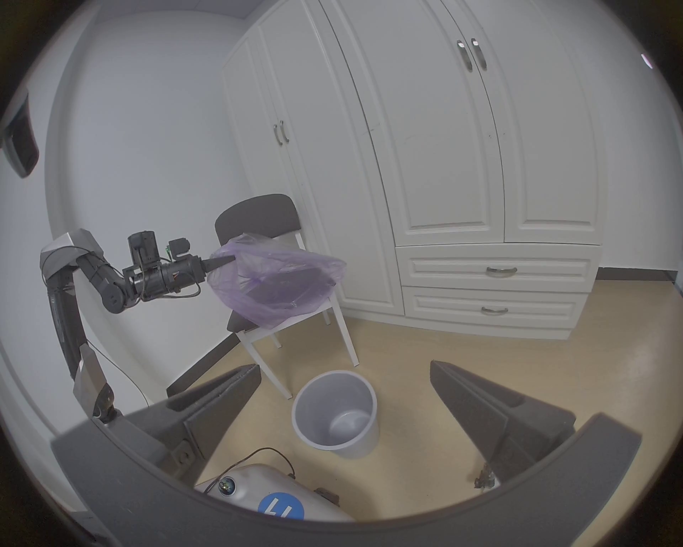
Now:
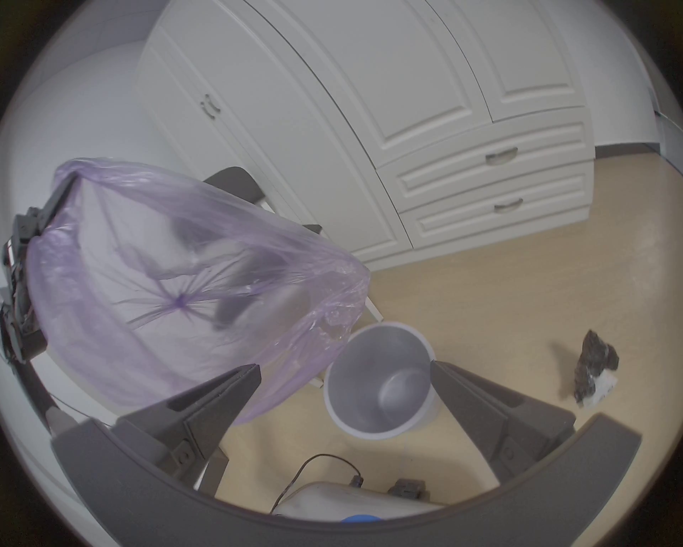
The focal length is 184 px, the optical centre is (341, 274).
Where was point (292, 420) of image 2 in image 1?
[255, 415]
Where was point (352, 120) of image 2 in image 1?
[390, 203]
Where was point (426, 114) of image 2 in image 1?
[450, 220]
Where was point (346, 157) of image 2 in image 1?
[376, 228]
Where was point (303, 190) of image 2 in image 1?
[333, 237]
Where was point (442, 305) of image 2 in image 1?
[408, 372]
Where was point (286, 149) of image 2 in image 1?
[331, 201]
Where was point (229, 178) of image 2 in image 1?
[277, 200]
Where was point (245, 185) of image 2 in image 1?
[288, 211]
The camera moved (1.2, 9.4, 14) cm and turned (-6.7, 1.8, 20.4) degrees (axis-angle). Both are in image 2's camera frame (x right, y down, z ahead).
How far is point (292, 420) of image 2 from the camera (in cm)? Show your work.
Match in image 1: (255, 415)
Lens distortion: too large to triangulate
Depth ≈ 56.7 cm
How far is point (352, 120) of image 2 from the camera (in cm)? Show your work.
Match in image 1: (390, 203)
Lens distortion: too large to triangulate
Depth ≈ 46.4 cm
